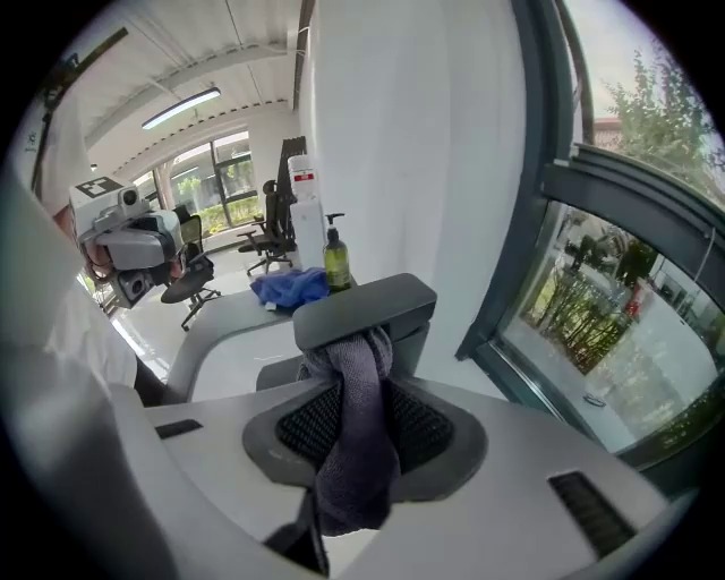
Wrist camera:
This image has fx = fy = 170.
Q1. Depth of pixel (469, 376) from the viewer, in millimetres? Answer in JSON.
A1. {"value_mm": 527}

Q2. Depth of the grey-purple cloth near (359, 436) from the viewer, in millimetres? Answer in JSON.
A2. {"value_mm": 89}

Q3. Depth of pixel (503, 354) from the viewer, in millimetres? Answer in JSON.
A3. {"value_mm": 530}

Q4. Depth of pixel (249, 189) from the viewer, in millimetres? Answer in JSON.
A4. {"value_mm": 2978}

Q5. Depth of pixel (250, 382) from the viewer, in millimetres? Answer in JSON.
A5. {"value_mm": 250}

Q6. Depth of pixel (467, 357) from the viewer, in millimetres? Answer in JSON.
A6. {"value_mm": 578}

